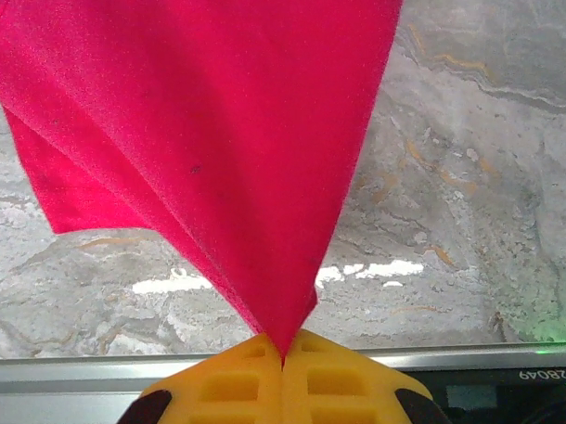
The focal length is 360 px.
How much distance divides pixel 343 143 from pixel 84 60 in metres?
0.120

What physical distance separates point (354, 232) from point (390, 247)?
0.017m

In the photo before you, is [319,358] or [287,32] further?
[287,32]

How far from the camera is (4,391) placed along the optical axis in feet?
0.704

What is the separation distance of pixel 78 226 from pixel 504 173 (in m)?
0.203

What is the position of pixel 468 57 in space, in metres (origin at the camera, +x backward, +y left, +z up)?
(-0.146, -0.074, 0.062)

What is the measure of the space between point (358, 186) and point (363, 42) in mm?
59

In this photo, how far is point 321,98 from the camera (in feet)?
0.489

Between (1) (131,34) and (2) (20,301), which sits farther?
(2) (20,301)

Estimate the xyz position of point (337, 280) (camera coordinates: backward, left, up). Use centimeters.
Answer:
(-17.1, -2.6, -3.2)

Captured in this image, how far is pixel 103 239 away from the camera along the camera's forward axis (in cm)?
18.5

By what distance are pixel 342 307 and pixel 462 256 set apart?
0.059 metres

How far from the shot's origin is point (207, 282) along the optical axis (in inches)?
7.12

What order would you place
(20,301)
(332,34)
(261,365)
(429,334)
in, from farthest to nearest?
(20,301)
(429,334)
(332,34)
(261,365)

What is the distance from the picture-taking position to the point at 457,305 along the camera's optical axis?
165mm

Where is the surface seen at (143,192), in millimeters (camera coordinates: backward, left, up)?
(-170, 66, 9)

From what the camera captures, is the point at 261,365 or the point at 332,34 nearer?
the point at 261,365

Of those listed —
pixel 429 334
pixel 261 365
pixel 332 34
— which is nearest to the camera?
pixel 261 365

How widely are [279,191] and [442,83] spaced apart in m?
0.080

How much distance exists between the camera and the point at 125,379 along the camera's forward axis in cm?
19.9

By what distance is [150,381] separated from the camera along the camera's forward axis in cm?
19.8

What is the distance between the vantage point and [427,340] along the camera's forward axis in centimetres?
17.0

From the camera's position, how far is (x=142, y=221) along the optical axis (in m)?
0.180
